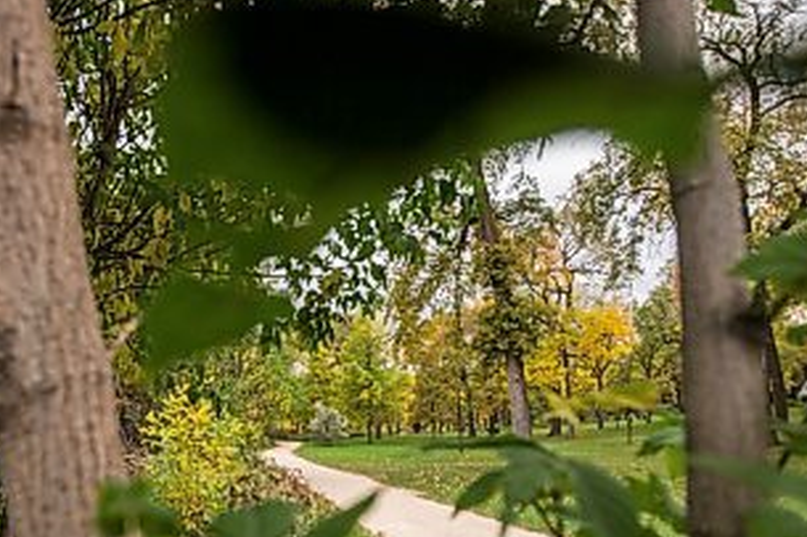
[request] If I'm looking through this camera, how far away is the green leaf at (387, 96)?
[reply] 13.8 centimetres
